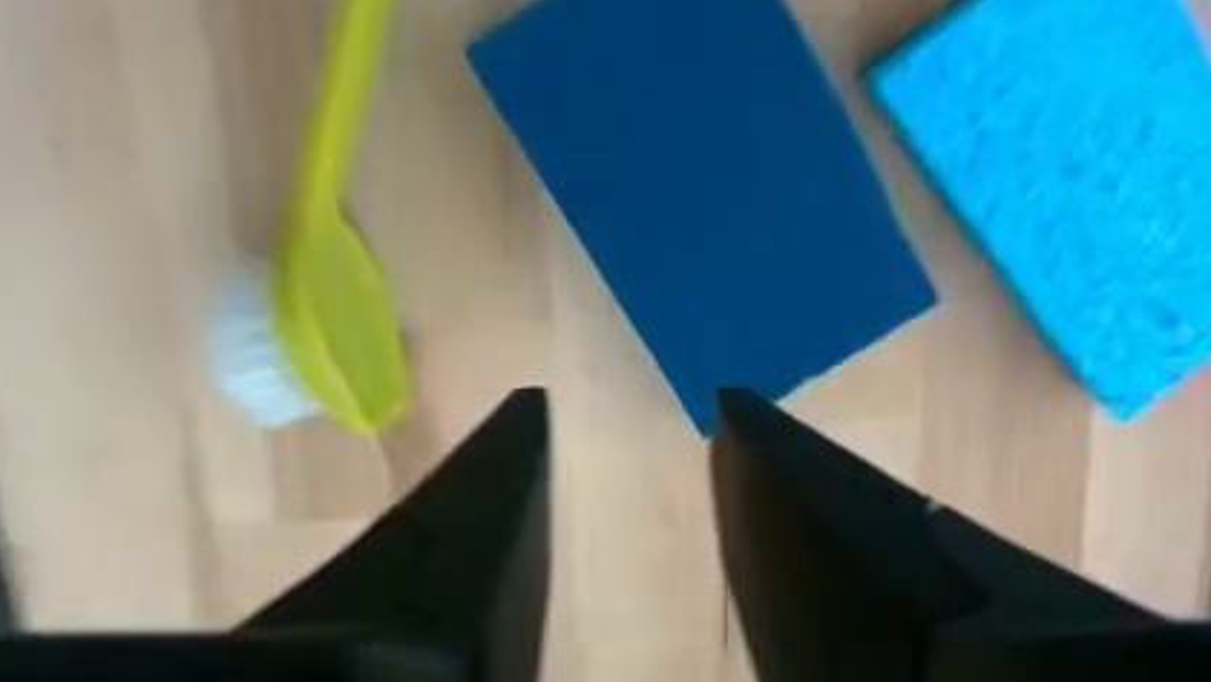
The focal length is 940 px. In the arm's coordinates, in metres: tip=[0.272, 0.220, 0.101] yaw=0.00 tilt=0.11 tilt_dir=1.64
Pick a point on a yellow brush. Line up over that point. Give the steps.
Yellow brush: pixel (337, 309)
Spot straight below the gripper: (614, 252)
Gap right in the picture ≈ -0.057 m
Gap up in the picture ≈ -0.009 m
Picture right, in the arm's axes = (cos(yaw), sin(yaw)) = (cos(0.00), sin(0.00)) = (1.000, 0.000)
Picture up, in the arm's axes = (-sin(yaw), cos(yaw)) = (0.000, 1.000)
Move = gap right × picture right + gap up × picture up = -0.057 × (1.000, 0.000) + (-0.009) × (0.000, 1.000) = (-0.057, -0.009) m
Target = tip + move = (0.272, 0.220) + (-0.057, -0.009) = (0.215, 0.211) m
Length of the move = √((-0.057)² + (-0.009)²) = 0.058 m
Lined up already (within 0.02 m)? 0.058 ≥ 0.02, so no
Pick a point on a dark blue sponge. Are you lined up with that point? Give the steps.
Dark blue sponge: pixel (697, 156)
Spot straight below the gripper: (614, 252)
Gap right in the picture ≈ 0.018 m
Gap up in the picture ≈ 0.021 m
Picture right, in the arm's axes = (cos(yaw), sin(yaw)) = (cos(0.00), sin(0.00)) = (1.000, 0.000)
Picture up, in the arm's axes = (-sin(yaw), cos(yaw)) = (0.000, 1.000)
Move = gap right × picture right + gap up × picture up = 0.018 × (1.000, 0.000) + 0.021 × (0.000, 1.000) = (0.018, 0.021) m
Target = tip + move = (0.272, 0.220) + (0.018, 0.021) = (0.290, 0.241) m
Length of the move = √(0.018² + 0.021²) = 0.028 m
Lined up (within 0.02 m)? 0.028 ≥ 0.02, so no
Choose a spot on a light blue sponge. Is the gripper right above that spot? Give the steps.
Light blue sponge: pixel (1100, 142)
Spot straight below the gripper: (614, 252)
Gap right in the picture ≈ 0.107 m
Gap up in the picture ≈ 0.025 m
Picture right, in the arm's axes = (cos(yaw), sin(yaw)) = (cos(0.00), sin(0.00)) = (1.000, 0.000)
Picture up, in the arm's axes = (-sin(yaw), cos(yaw)) = (0.000, 1.000)
Move = gap right × picture right + gap up × picture up = 0.107 × (1.000, 0.000) + 0.025 × (0.000, 1.000) = (0.107, 0.025) m
Target = tip + move = (0.272, 0.220) + (0.107, 0.025) = (0.379, 0.245) m
Length of the move = √(0.107² + 0.025²) = 0.110 m
Lined up (within 0.02 m)? 0.110 ≥ 0.02, so no
